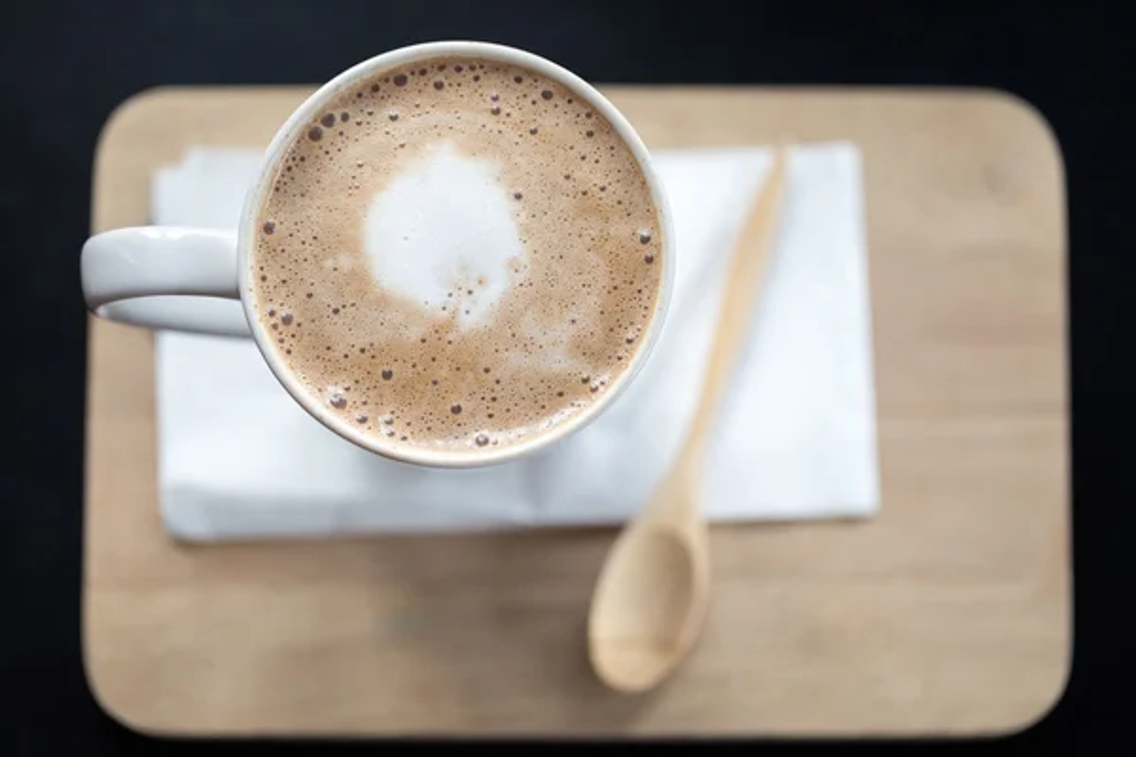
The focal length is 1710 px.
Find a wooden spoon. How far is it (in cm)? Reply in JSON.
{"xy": [674, 519], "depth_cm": 41.2}
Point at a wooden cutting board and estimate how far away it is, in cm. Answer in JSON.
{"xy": [781, 587], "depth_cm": 42.6}
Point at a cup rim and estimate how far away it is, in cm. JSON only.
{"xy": [313, 112], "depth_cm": 33.7}
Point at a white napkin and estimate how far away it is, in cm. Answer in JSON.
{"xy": [614, 455], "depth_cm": 42.0}
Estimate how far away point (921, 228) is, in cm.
42.6
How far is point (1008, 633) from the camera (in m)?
0.427
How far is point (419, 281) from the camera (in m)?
0.342
